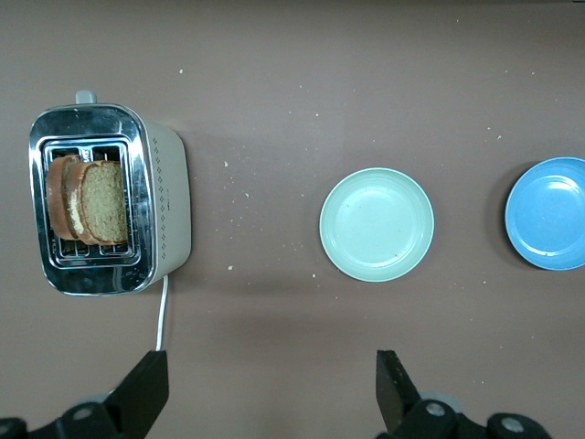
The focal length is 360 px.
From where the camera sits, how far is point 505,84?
2.012 ft

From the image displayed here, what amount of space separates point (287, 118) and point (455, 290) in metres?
0.434

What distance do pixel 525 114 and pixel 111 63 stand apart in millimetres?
729

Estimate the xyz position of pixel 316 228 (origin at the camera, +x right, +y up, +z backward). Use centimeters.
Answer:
(3.8, -0.9, -63.5)

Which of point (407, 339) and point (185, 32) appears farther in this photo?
point (407, 339)

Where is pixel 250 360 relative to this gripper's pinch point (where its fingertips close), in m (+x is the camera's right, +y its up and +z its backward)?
(-0.072, -0.193, -0.492)

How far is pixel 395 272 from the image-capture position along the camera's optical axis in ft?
2.058

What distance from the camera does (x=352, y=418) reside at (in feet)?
2.185

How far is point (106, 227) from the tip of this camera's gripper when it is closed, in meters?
0.364

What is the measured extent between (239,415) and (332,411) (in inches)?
6.88

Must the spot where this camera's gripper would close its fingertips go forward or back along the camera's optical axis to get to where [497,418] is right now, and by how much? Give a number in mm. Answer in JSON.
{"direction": "back", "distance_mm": 65}

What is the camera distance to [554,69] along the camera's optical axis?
0.611 meters

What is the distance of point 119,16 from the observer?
1.975 feet

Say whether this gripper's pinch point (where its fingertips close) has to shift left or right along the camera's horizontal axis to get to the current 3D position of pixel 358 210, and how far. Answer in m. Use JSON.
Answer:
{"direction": "right", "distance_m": 0.122}

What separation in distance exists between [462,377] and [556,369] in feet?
0.573

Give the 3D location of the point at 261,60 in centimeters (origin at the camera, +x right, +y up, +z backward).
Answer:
(-5.8, 28.1, -60.9)

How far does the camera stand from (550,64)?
610 millimetres

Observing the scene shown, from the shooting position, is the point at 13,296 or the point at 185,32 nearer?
the point at 185,32

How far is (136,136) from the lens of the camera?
0.447m

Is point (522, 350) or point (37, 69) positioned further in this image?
point (522, 350)

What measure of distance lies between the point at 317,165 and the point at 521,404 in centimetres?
59.1

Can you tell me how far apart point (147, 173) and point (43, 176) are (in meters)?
0.133

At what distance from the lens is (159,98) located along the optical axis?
2.016ft

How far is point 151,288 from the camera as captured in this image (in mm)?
643

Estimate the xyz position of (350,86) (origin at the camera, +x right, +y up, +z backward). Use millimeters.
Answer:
(96, 238, -614)
